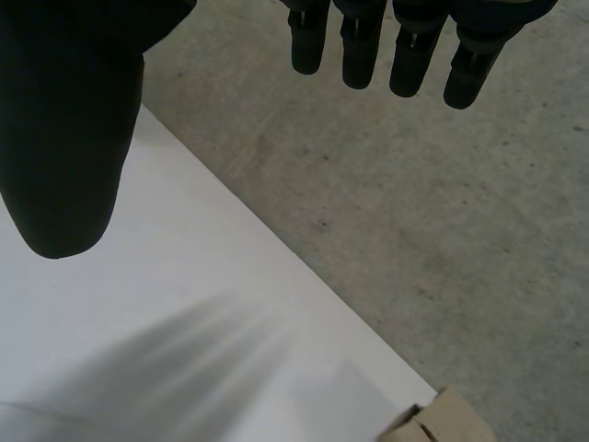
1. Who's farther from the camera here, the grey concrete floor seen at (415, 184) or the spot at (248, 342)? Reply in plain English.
The grey concrete floor seen at (415, 184) lies farther out.
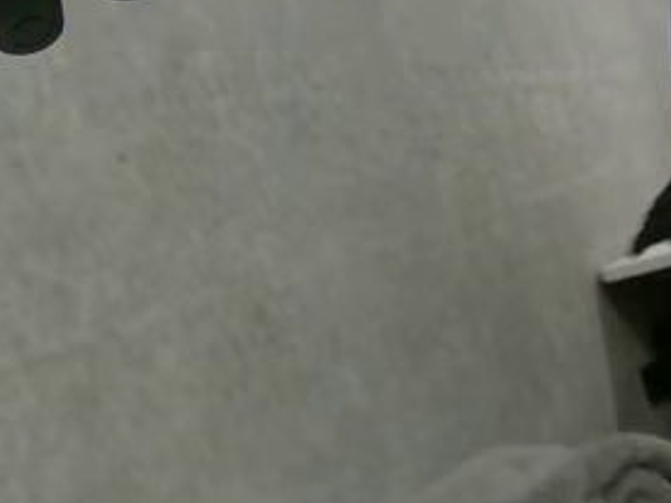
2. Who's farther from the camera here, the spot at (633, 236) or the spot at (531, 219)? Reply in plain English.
The spot at (633, 236) lies farther out.
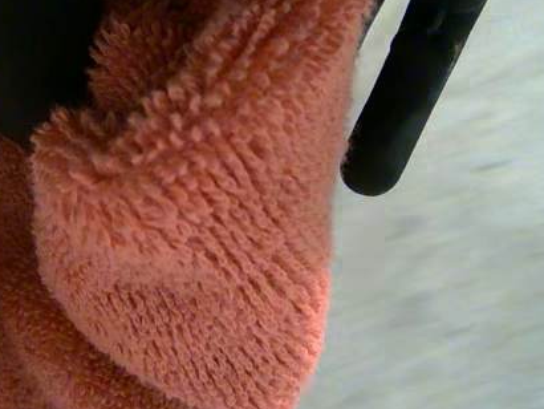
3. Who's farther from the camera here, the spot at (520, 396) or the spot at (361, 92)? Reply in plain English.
The spot at (361, 92) lies farther out.
